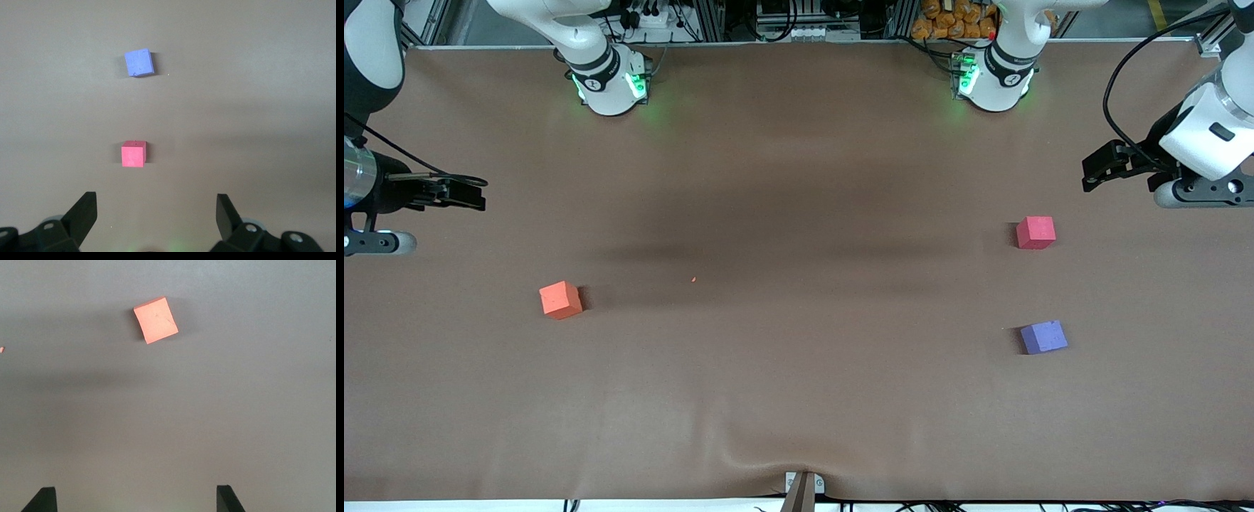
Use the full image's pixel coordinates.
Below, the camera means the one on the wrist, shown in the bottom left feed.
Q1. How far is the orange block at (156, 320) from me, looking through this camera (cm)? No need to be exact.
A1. That's 47cm.

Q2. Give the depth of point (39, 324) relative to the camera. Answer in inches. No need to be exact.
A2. Estimated at 20in.

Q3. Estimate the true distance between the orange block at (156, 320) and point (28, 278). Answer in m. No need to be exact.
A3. Approximately 0.25m.

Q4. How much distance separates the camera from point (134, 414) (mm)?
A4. 585mm.

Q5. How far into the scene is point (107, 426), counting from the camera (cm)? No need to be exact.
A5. Point (107, 426) sits about 59cm away.

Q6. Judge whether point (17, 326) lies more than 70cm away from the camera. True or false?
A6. False

